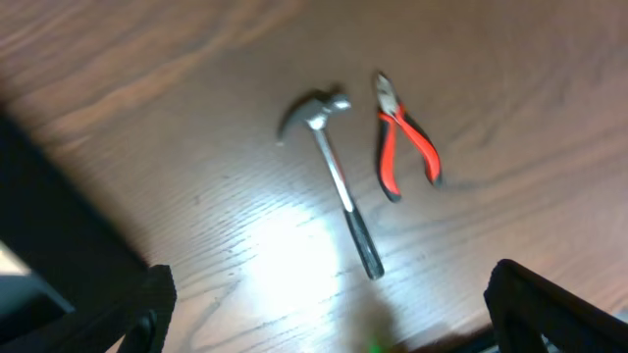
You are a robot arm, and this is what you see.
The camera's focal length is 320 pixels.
> Should the gripper move to the right or to the left in order to pull away from the red-handled pliers located at (393, 116)?
left
> If the red-handled pliers located at (393, 116) marks the destination, how far should the small hammer located at (321, 104) travel left/right, up/down and forward/back as the camera sees it? I need it in centimeters. Positive means right and up and forward.
[6.0, -0.8, 0.8]
